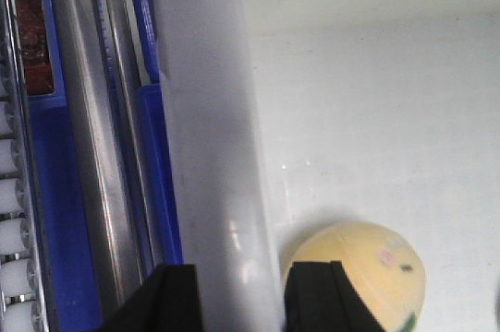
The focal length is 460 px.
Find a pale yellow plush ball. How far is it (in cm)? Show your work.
Location: (384, 267)
Edge pixels: (319, 231), (421, 304)
Size in the image = sqrt((421 - 319)^2 + (304 - 231)^2) = 125 px
Real size: about 6.9 cm
Depth = focal length * real size / size in the image = 460 * 6.9 / 125 = 25.4 cm
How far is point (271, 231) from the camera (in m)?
0.086
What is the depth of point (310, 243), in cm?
26.3
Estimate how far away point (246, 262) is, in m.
0.082
